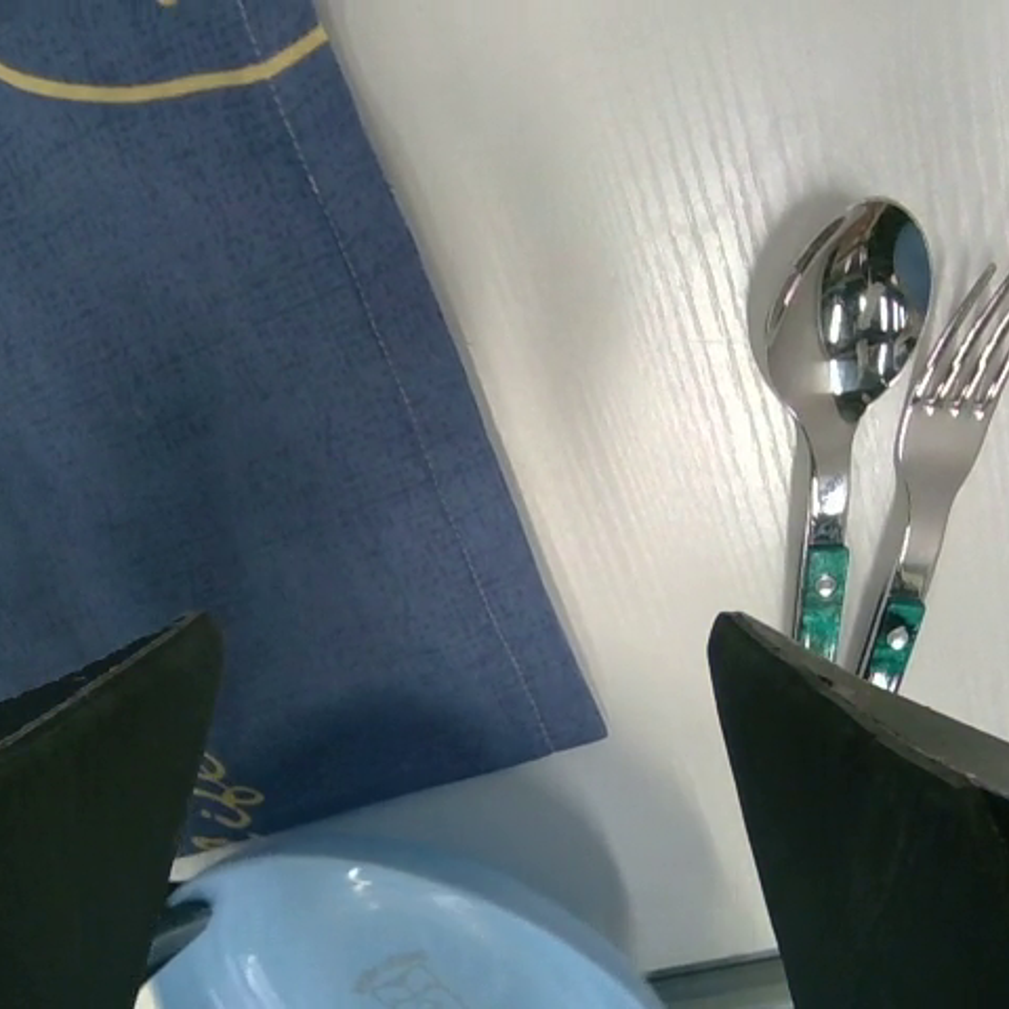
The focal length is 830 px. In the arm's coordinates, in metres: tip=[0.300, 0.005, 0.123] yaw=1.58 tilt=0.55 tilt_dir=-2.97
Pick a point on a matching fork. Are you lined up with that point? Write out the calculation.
Matching fork: pixel (957, 387)
Where the gripper would land: (499, 464)
Offset right in the picture ~ 0.131 m
Offset up in the picture ~ 0.027 m
Picture right, in the arm's axes = (cos(yaw), sin(yaw)) = (cos(1.58), sin(1.58)) = (-0.009, 1.000)
Picture up, in the arm's axes = (-sin(yaw), cos(yaw)) = (-1.000, -0.009)
Move = offset right * picture right + offset up * picture up = 0.131 * (-0.009, 1.000) + 0.027 * (-1.000, -0.009) = (-0.028, 0.131) m
New position = tip + move = (0.300, 0.005) + (-0.028, 0.131) = (0.272, 0.136) m
Length of the move = sqrt((-0.028)**2 + 0.131**2) = 0.134 m
Lined up (within 0.02 m)? 0.134 >= 0.02, so no
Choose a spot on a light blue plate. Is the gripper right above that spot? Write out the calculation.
Light blue plate: pixel (326, 923)
Where the gripper would land: (499, 464)
Offset right in the picture ~ -0.061 m
Offset up in the picture ~ -0.180 m
Picture right, in the arm's axes = (cos(yaw), sin(yaw)) = (cos(1.58), sin(1.58)) = (-0.009, 1.000)
Picture up, in the arm's axes = (-sin(yaw), cos(yaw)) = (-1.000, -0.009)
Move = offset right * picture right + offset up * picture up = -0.061 * (-0.009, 1.000) + (-0.180) * (-1.000, -0.009) = (0.181, -0.059) m
New position = tip + move = (0.300, 0.005) + (0.181, -0.059) = (0.481, -0.054) m
Length of the move = sqrt(0.181**2 + (-0.059)**2) = 0.190 m
Lined up (within 0.02 m)? 0.190 >= 0.02, so no
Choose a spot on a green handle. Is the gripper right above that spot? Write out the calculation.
Green handle: pixel (827, 562)
Where the gripper would land: (499, 464)
Offset right in the picture ~ 0.101 m
Offset up in the picture ~ -0.026 m
Picture right, in the arm's axes = (cos(yaw), sin(yaw)) = (cos(1.58), sin(1.58)) = (-0.009, 1.000)
Picture up, in the arm's axes = (-sin(yaw), cos(yaw)) = (-1.000, -0.009)
Move = offset right * picture right + offset up * picture up = 0.101 * (-0.009, 1.000) + (-0.026) * (-1.000, -0.009) = (0.025, 0.101) m
New position = tip + move = (0.300, 0.005) + (0.025, 0.101) = (0.325, 0.106) m
Length of the move = sqrt(0.025**2 + 0.101**2) = 0.104 m
Lined up (within 0.02 m)? 0.104 >= 0.02, so no
